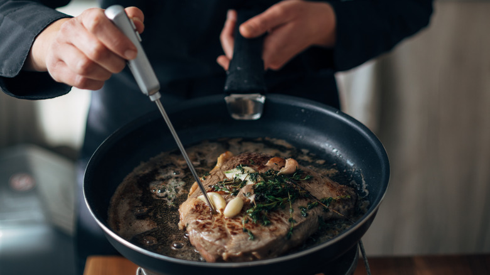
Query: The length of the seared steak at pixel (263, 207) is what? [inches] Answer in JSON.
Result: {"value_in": 6.4}
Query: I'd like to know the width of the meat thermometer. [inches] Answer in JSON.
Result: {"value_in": 0.6}
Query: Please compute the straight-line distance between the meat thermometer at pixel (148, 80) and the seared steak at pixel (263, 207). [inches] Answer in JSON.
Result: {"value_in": 6.1}
